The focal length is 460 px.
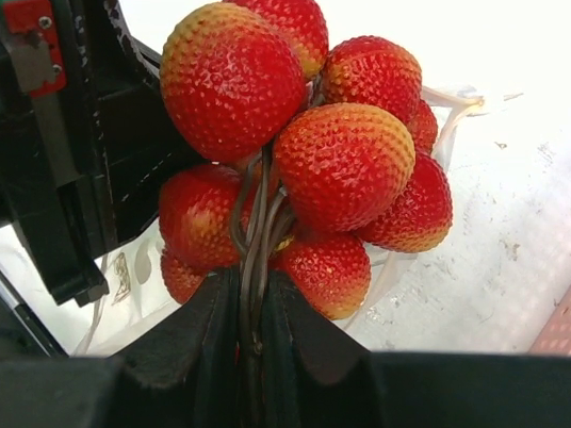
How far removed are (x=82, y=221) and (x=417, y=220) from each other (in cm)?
10.3

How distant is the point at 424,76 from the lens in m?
0.453

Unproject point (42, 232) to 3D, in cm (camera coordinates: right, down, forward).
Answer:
(-6.1, 0.5, 11.2)

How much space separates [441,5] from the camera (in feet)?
1.535

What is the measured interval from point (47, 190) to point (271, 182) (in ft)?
0.203

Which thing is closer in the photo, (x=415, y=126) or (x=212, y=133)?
(x=212, y=133)

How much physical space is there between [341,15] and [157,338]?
1.494 ft

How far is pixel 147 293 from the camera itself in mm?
414

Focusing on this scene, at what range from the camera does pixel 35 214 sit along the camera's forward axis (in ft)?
0.350

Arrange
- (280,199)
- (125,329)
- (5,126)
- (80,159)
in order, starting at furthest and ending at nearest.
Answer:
(125,329) > (280,199) > (80,159) > (5,126)

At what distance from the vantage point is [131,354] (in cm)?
7.6

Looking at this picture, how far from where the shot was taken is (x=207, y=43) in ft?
0.381

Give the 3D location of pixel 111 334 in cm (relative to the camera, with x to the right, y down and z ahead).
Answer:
(-15.9, 11.0, 41.1)

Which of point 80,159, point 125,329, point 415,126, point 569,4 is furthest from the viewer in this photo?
point 569,4

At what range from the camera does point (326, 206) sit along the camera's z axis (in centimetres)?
12.7

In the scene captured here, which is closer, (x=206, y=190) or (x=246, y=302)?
(x=246, y=302)

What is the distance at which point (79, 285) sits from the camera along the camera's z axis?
135 millimetres

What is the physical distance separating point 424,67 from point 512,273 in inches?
8.16

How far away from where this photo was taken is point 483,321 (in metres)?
0.402

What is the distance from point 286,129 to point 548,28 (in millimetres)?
441

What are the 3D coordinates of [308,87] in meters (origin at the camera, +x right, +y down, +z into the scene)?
(0.007, -0.040, 0.146)

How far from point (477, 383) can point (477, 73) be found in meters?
0.473

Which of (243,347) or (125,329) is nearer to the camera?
(243,347)
